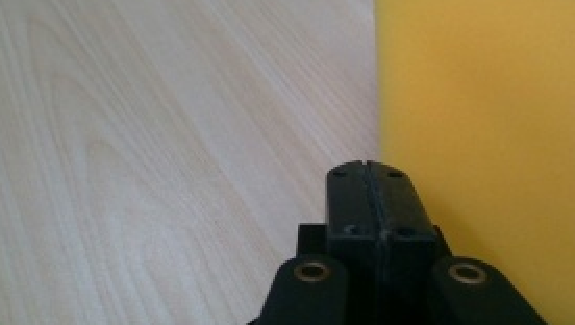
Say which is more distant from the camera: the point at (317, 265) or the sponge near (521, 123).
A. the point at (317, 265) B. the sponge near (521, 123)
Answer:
B
